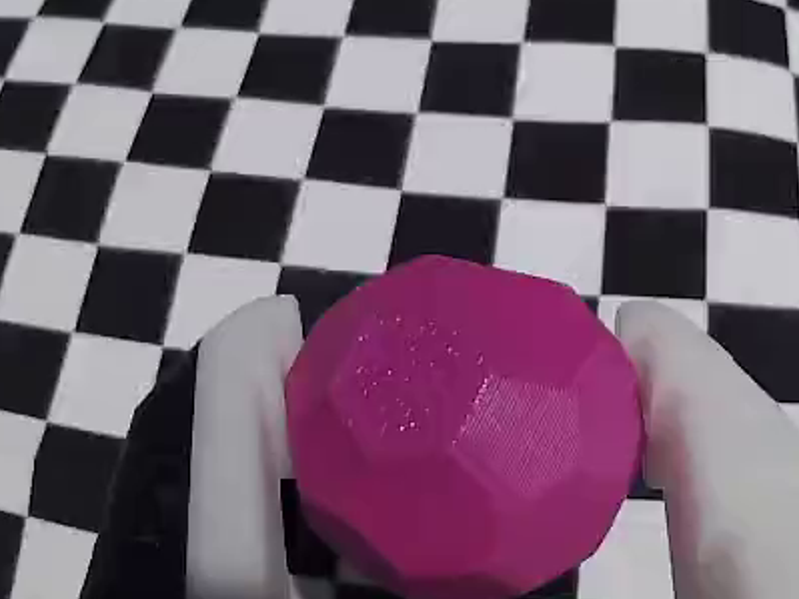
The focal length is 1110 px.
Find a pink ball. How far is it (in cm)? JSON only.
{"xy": [465, 407], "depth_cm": 9.8}
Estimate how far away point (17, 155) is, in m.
0.225
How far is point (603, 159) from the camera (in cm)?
22.2
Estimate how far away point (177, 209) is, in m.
0.215
